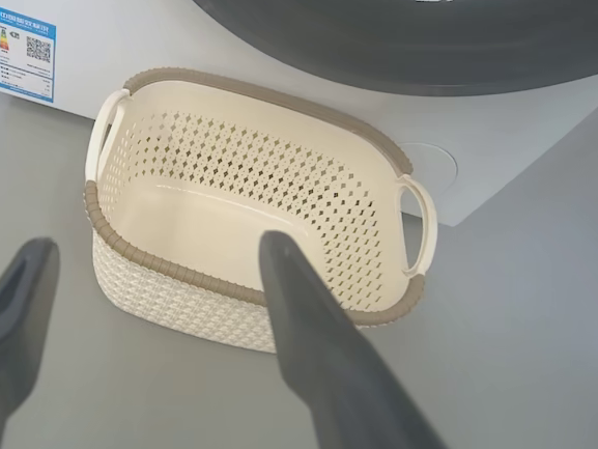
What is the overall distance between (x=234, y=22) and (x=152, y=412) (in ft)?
1.04

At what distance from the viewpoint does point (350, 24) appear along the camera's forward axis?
15.08 inches

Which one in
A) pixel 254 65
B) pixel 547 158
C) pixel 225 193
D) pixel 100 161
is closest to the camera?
pixel 100 161

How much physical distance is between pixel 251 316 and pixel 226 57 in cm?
23.0

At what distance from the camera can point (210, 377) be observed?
0.45 meters

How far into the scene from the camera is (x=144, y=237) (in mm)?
496

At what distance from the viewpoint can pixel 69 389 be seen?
39.3 centimetres

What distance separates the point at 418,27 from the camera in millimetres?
385

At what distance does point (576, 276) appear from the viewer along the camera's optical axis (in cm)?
73.6

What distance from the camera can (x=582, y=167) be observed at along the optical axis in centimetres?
90.5

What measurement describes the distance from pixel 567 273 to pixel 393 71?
448 mm

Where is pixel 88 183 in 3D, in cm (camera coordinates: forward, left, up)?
(34.2, 14.8, 2.7)

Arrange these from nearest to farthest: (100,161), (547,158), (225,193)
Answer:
(100,161)
(225,193)
(547,158)

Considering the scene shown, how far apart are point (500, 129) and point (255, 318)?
307 mm

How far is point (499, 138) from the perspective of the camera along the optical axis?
545 millimetres

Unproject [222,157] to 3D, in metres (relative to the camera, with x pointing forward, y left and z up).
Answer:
(0.535, 0.079, 0.070)

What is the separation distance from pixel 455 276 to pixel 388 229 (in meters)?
0.18

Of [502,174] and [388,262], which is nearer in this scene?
[388,262]

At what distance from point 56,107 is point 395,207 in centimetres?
36.0

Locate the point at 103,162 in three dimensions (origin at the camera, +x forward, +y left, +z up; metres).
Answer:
(0.369, 0.148, 0.045)

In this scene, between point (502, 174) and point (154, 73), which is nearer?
point (154, 73)

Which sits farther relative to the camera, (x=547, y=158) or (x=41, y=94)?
(x=547, y=158)

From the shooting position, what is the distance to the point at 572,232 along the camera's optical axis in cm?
78.6
